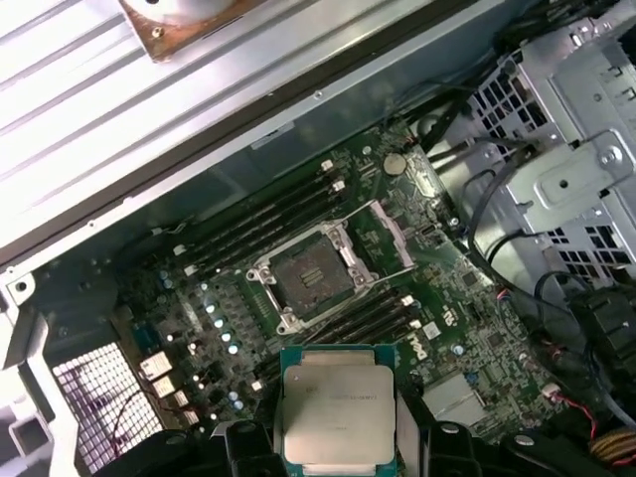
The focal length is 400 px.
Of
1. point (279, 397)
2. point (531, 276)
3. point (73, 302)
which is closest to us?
point (279, 397)

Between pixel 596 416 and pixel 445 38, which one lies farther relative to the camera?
pixel 596 416

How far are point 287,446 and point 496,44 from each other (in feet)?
1.061

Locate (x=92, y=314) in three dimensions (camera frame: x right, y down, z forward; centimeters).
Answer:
(-16.0, 5.0, 27.9)

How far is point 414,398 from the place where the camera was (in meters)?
0.137

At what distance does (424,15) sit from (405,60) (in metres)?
0.023

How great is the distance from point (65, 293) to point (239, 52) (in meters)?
0.272

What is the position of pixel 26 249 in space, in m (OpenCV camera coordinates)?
(-0.154, 0.003, 0.207)

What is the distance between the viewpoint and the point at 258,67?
0.383 metres

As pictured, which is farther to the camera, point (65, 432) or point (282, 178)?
point (282, 178)

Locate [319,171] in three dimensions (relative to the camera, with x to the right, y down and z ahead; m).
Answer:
(0.002, -0.065, 0.353)

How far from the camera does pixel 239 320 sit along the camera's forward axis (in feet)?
1.162

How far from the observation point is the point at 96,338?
0.295m

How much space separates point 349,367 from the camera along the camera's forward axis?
154 mm

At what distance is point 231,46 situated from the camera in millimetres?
384

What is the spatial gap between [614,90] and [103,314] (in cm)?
40.3

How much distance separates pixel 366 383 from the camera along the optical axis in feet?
0.498

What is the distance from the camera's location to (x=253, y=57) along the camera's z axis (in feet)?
1.257

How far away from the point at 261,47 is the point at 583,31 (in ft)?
0.880

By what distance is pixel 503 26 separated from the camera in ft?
0.952

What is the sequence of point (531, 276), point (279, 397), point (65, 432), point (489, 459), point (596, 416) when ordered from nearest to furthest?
point (489, 459), point (279, 397), point (65, 432), point (596, 416), point (531, 276)

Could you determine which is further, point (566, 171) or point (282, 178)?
point (282, 178)

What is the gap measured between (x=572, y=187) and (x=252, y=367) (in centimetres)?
29.2
